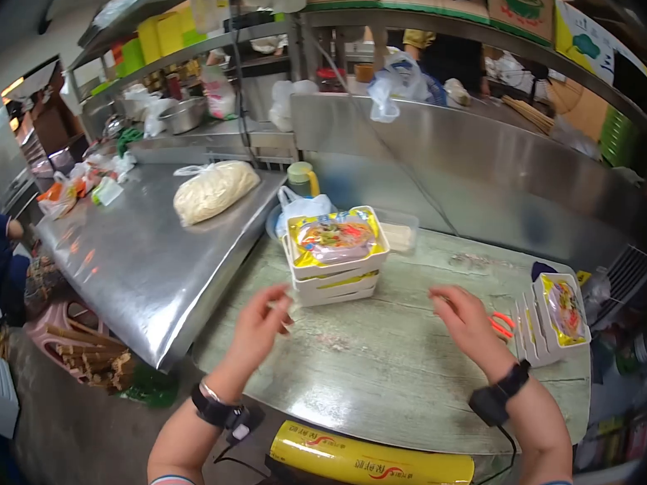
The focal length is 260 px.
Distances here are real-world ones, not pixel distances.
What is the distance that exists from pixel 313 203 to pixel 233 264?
224 mm

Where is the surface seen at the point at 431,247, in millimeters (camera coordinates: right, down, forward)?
(282, 13, 633)

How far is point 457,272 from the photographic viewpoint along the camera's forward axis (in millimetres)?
577

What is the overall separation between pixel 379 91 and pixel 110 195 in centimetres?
100.4

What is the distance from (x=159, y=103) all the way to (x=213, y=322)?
0.792 metres

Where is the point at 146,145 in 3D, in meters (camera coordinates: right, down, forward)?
(-0.834, -0.462, 0.941)

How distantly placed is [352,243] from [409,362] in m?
0.266

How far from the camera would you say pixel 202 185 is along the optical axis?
0.584 meters

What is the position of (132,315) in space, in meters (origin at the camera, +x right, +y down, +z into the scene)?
(-0.390, 0.151, 0.403)

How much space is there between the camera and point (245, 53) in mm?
1051

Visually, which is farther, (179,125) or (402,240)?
(179,125)

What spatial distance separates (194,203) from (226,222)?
9.6 centimetres

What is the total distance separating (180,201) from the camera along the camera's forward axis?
586mm

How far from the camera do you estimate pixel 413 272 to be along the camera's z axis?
592 mm

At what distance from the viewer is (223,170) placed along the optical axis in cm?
60.5

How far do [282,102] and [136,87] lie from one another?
1337mm

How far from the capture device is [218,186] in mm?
583

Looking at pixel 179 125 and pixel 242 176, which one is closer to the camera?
pixel 242 176

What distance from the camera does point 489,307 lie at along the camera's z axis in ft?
1.648

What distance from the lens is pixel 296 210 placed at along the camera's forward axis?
0.579 meters
